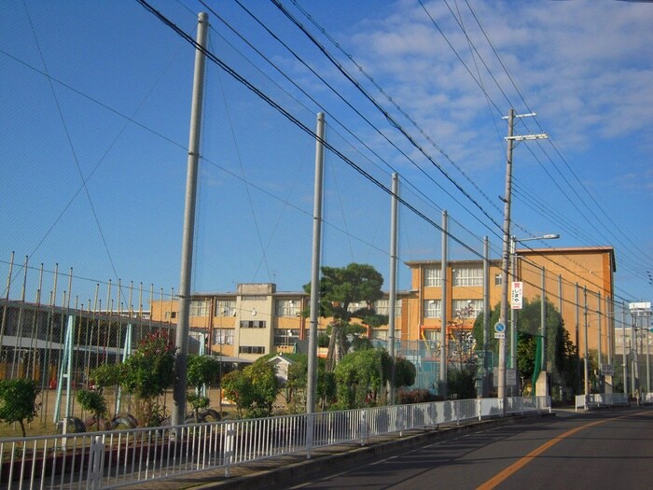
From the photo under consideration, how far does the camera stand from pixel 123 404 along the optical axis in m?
16.3

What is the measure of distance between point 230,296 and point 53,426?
29.2 metres

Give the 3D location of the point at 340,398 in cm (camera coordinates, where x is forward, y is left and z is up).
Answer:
(2191, -44, -471)

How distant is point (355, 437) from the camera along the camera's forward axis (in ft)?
53.8

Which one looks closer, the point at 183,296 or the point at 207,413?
the point at 183,296

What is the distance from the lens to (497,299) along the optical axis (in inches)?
2530

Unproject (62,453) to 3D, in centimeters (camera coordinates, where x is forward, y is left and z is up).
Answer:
(902, 334, -263)

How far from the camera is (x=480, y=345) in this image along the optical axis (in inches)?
2077

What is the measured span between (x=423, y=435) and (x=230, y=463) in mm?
9833

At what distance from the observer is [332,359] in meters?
25.6

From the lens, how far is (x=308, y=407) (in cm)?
1816

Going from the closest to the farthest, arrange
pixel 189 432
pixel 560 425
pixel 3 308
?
pixel 189 432
pixel 3 308
pixel 560 425

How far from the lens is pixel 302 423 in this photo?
1398cm

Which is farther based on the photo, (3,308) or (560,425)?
(560,425)

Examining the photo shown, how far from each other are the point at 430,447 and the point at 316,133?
8833 mm

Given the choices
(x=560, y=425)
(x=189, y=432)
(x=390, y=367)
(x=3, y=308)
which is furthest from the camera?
(x=560, y=425)

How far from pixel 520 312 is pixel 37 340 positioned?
47.8 meters

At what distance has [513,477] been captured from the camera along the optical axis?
487 inches

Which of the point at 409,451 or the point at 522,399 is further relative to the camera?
the point at 522,399

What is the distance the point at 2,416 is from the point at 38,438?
4.26 metres

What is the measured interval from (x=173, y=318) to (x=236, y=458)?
138 feet

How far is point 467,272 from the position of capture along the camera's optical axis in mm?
55094

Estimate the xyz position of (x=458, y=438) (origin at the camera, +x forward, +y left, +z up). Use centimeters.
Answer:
(2148, -398, -583)
